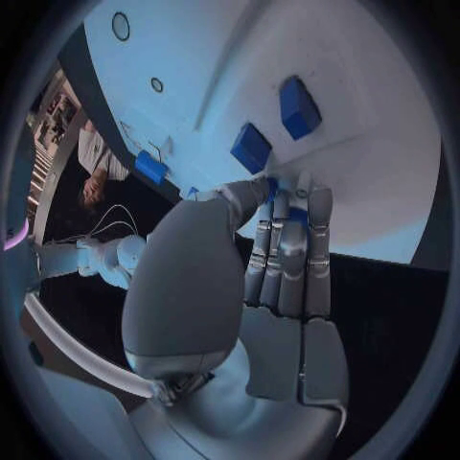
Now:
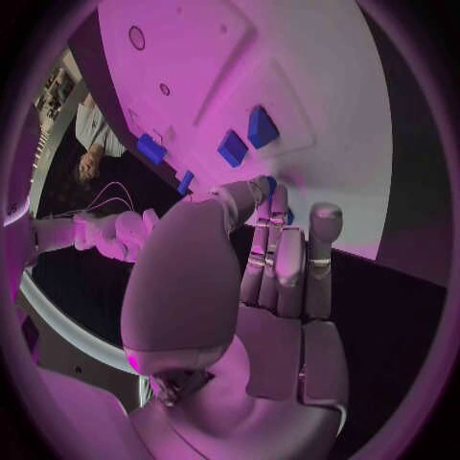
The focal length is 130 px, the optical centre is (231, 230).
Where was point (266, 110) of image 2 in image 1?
[304, 83]
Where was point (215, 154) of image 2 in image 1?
[226, 162]
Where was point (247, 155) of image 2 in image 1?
[272, 155]
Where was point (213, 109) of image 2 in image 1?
[221, 98]
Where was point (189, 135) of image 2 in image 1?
[191, 143]
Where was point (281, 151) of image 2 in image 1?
[320, 146]
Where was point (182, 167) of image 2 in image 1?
[185, 184]
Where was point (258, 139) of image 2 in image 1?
[299, 123]
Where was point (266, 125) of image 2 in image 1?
[307, 103]
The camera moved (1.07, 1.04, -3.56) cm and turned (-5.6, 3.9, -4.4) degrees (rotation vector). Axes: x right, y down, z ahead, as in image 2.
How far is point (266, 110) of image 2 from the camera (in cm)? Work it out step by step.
In image 1: (304, 83)
Lens distortion: too large to triangulate
Estimated depth: about 7.3 cm
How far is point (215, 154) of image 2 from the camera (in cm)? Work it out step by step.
In image 1: (226, 162)
Lens distortion: too large to triangulate
Estimated depth: about 15.1 cm
